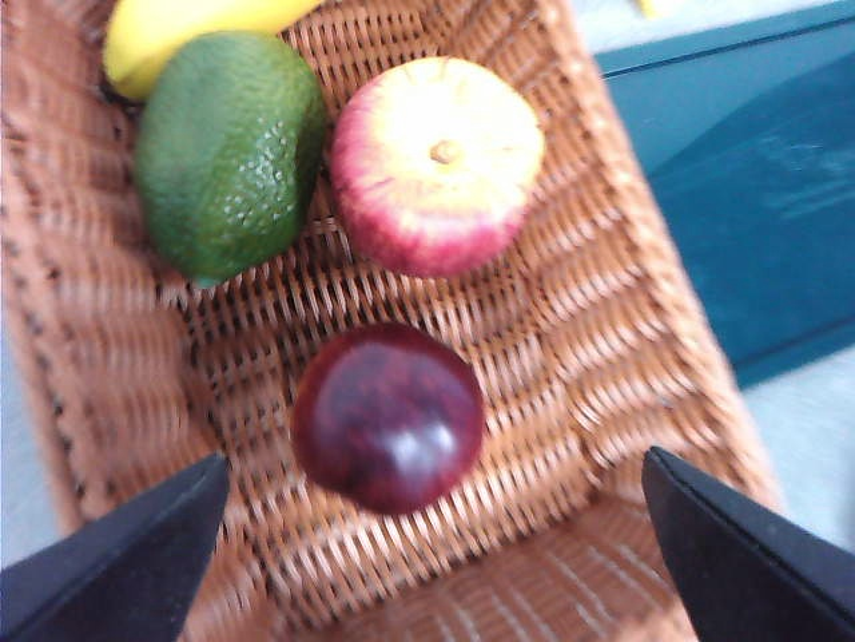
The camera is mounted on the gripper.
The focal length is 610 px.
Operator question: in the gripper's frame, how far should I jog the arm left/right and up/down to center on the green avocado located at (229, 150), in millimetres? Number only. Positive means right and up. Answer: -65, 55
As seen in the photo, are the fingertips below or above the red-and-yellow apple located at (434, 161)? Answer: below
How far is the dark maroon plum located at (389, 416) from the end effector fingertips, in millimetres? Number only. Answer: 49
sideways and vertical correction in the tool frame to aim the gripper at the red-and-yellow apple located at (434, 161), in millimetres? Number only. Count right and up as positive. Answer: -2, 52
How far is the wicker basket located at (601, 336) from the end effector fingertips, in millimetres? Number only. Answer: 118
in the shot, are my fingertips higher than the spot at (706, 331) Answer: no
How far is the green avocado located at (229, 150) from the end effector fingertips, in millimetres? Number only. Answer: 121
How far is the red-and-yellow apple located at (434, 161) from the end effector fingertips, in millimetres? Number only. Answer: 99
